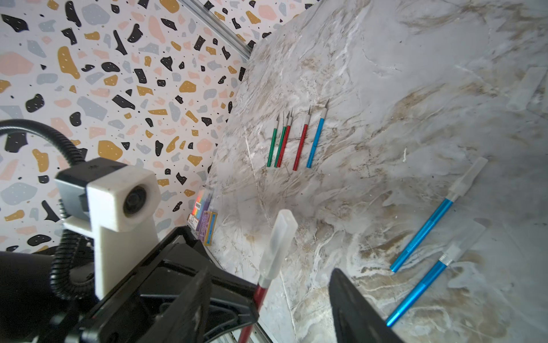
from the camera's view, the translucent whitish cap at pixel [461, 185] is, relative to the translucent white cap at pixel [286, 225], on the right.
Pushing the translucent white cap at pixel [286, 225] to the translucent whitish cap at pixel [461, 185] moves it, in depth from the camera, farther
